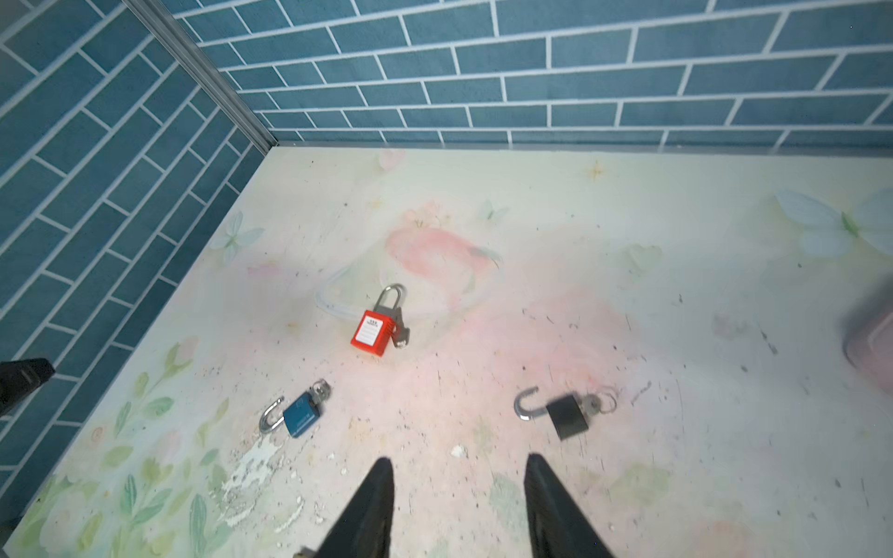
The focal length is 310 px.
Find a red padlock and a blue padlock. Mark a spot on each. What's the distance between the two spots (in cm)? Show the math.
Red padlock: pixel (383, 320), depth: about 39.0 cm
Blue padlock: pixel (299, 417), depth: about 37.0 cm
Offset in the image plane: about 14.1 cm
Depth offset = 39.0 - 37.0 = 2.0 cm
Straight-line distance = sqrt(offset in the image plane^2 + depth offset^2) = sqrt(14.1^2 + 2.0^2) = 14.2 cm
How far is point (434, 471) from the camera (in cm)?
32.1
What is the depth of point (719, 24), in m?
0.32
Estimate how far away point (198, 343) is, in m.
0.48
